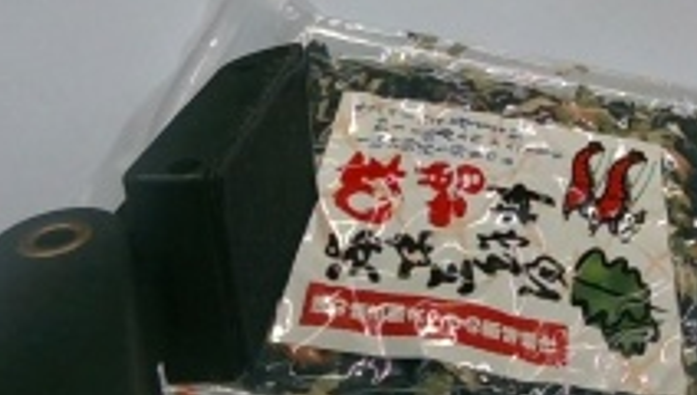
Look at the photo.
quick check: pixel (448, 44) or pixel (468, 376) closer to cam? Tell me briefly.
Between pixel (448, 44) and pixel (468, 376), the one that comes first in depth is pixel (468, 376).
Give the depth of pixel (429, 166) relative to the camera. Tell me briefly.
From where the picture was taken, pixel (429, 166) is about 24.3 centimetres away.
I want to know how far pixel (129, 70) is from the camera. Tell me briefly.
The range from the camera to pixel (129, 70) is 28.9 centimetres.
